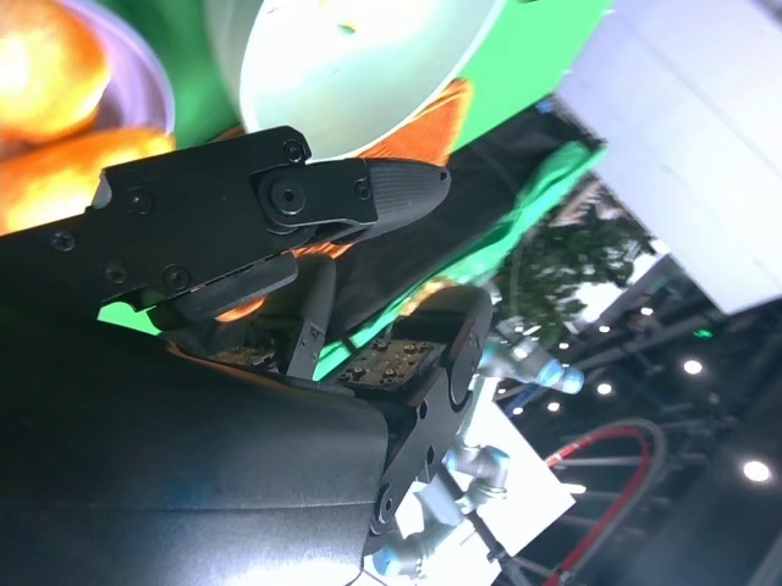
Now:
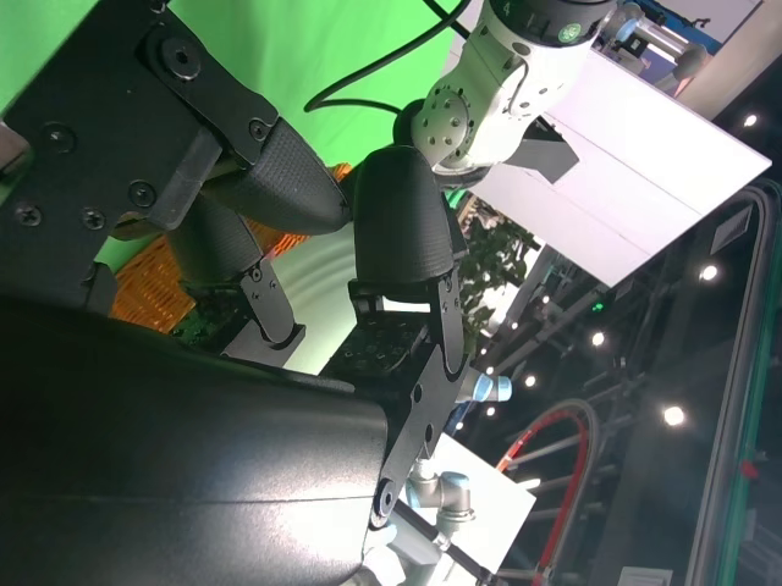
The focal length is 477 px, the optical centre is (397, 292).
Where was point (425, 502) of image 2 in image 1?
[462, 467]
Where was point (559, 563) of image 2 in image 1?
[580, 572]
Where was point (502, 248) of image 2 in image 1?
[612, 244]
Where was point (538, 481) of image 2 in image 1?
[583, 488]
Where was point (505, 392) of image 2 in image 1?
[573, 384]
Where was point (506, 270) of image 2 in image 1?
[610, 268]
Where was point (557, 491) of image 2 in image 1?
[600, 504]
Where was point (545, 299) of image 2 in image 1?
[646, 311]
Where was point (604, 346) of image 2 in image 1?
[698, 376]
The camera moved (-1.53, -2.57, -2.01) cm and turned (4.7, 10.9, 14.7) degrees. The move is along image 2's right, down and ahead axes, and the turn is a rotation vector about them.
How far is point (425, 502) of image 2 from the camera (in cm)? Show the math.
In image 1: (462, 467)
Lens distortion: small
Corrected for the turn = (462, 467) rotated by (-4.7, -10.9, -14.7) degrees = (420, 498)
Disparity in x = 420 - 425 = -5 px, too small to triangulate
Depth by eye ≈ 171.7 cm
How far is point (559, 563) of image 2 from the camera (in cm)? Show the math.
In image 1: (580, 572)
Lens distortion: small
Corrected for the turn = (580, 572) rotated by (-4.7, -10.9, -14.7) degrees = (556, 561)
Disparity in x = 556 - 559 = -3 px, too small to triangulate
Depth by eye ≈ 383.9 cm
